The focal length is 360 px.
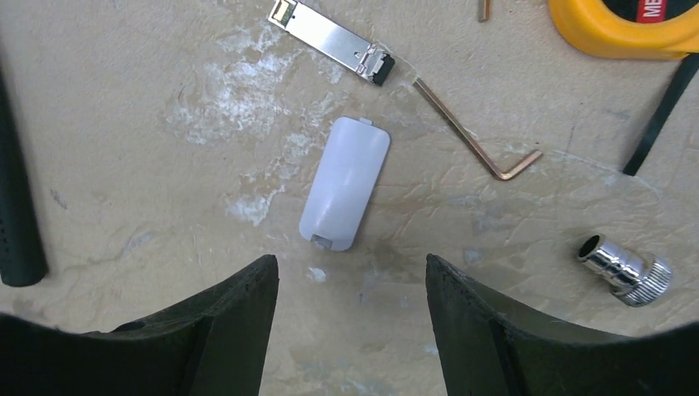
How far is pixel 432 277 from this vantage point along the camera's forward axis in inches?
5.30

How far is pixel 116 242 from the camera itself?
19.6cm

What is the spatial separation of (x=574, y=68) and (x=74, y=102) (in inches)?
9.40

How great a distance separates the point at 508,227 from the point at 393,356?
89 millimetres

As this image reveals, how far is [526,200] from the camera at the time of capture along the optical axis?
0.16 metres

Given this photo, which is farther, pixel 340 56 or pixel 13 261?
pixel 13 261

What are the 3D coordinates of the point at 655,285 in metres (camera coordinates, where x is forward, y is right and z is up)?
(0.140, 0.119, -0.033)

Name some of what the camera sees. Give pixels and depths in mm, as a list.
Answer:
- metal module (330, 37): 150 mm
- knurled metal fitting (626, 268): 146 mm
- bent hex key (473, 147): 157 mm
- white lid (344, 183): 166 mm

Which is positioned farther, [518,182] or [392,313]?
[392,313]

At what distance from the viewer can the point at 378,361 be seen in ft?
0.62

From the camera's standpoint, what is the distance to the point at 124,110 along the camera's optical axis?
17.9 cm

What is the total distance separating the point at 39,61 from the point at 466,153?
0.22 metres

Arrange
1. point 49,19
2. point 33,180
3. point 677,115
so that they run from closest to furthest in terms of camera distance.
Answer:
point 677,115 < point 49,19 < point 33,180

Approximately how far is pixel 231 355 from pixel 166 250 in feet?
0.41

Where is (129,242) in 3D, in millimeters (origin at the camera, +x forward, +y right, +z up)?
(195, -124, -22)

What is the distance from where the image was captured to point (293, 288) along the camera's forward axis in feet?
0.61

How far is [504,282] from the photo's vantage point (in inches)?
6.76

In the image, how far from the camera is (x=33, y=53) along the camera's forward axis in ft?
0.59
